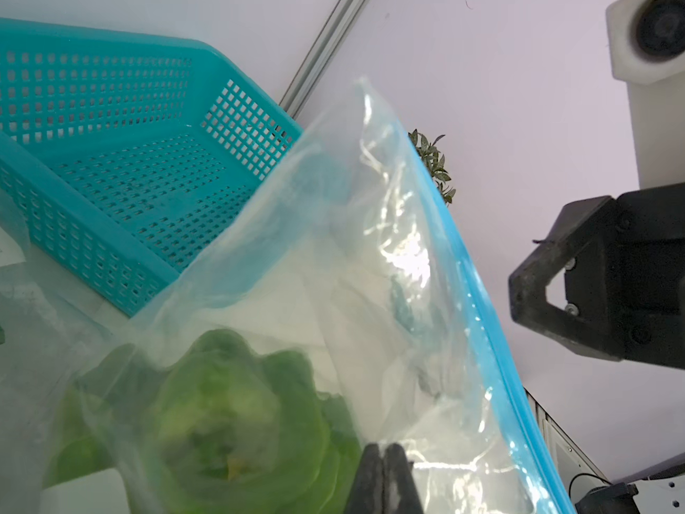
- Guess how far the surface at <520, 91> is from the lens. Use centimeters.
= 56.0
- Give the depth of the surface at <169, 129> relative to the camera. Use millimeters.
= 523
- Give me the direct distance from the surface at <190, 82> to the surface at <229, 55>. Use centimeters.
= 8.2
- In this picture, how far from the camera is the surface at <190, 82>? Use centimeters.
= 51.3
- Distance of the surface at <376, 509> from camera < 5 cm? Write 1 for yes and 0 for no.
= 0
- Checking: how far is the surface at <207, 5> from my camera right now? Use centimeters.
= 47.3
